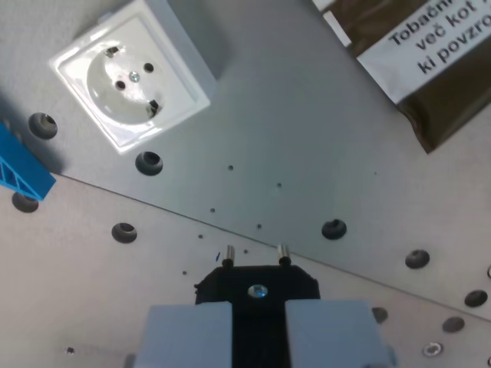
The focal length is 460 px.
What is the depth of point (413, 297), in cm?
37.1
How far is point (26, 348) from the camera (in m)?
0.388
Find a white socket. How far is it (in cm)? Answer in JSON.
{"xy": [135, 70], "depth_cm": 24.8}
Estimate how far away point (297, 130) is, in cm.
30.2
